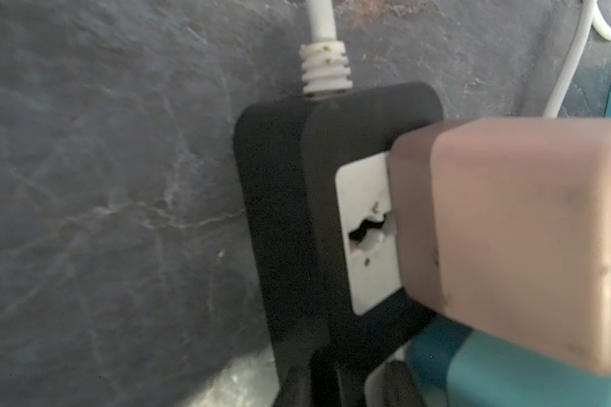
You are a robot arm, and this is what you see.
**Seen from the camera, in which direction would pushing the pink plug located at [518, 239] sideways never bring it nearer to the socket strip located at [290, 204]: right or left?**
right

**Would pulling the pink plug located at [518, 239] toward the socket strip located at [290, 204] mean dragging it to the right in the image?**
no

